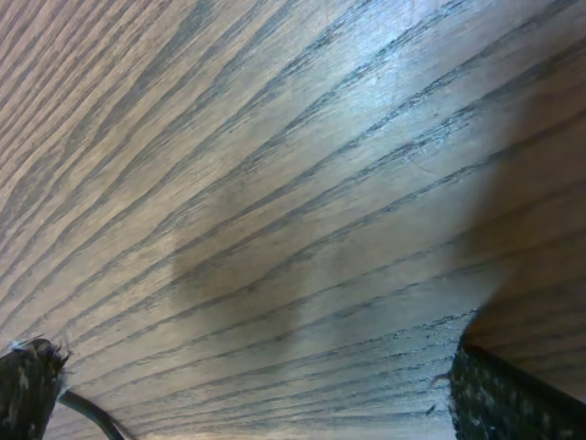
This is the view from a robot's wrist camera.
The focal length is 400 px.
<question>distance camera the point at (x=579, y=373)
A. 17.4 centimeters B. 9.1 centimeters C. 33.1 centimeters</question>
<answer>B. 9.1 centimeters</answer>
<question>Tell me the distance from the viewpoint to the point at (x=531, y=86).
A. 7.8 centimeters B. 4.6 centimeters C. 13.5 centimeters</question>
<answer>A. 7.8 centimeters</answer>
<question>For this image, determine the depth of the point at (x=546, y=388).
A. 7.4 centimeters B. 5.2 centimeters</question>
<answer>A. 7.4 centimeters</answer>
